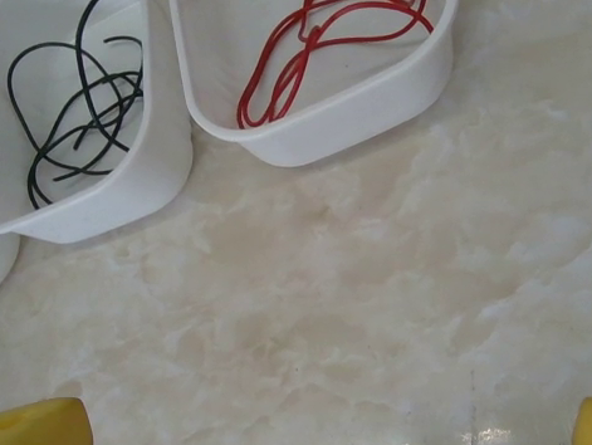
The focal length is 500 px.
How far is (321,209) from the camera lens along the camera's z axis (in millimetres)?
310

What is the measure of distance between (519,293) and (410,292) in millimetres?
57

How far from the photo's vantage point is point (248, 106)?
34.5cm

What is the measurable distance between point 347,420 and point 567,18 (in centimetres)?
26.5

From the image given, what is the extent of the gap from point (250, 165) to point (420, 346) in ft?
0.552

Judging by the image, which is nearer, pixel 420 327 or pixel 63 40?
pixel 420 327

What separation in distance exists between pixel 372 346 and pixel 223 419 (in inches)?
3.89

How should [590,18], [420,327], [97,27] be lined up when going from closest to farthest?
[420,327] → [590,18] → [97,27]

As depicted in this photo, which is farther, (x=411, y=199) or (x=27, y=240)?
(x=27, y=240)

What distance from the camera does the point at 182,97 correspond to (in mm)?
339

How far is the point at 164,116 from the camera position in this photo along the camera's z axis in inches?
12.38

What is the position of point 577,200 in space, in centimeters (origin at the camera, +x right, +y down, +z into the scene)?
(14.7, -1.2, 24.8)

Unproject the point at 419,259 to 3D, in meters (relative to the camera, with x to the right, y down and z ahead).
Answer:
(0.069, 0.021, 0.272)

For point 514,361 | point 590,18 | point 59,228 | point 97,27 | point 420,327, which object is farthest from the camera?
point 97,27

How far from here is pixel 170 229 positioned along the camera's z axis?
13.95 inches

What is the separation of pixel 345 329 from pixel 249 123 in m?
0.149

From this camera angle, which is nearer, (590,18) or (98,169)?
(590,18)

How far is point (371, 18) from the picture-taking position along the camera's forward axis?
1.120 feet

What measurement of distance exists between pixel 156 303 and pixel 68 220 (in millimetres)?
78

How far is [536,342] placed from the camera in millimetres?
233

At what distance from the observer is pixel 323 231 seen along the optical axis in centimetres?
30.4

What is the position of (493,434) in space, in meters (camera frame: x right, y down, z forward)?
(0.094, 0.102, 0.227)

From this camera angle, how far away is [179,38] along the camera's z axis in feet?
1.032
